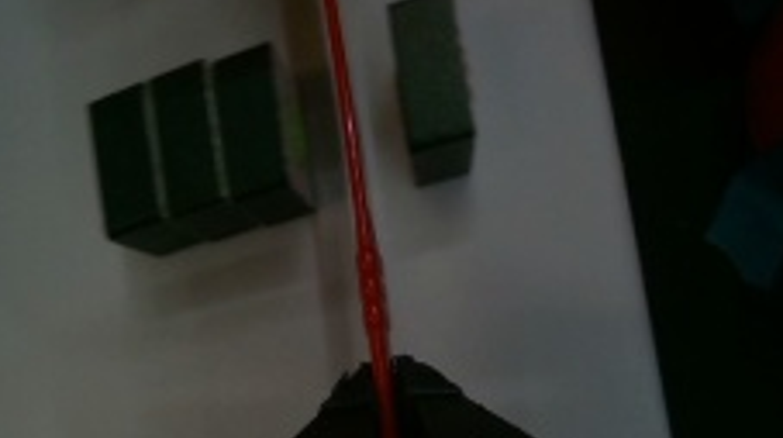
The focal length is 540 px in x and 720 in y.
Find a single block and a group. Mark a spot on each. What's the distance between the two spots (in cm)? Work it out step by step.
Single block: at (439, 84), depth ≈ 15.2 cm
Group: at (194, 150), depth ≈ 16.2 cm
Gap across the image ≈ 7.3 cm
Depth gap = 16.2 - 15.2 = 1.0 cm
Straight-line distance = √(gap across the image² + depth gap²) = √(7.3² + 1.0²) = 7.4 cm
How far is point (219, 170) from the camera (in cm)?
16.1
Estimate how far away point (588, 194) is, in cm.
18.6
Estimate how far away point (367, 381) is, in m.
0.114
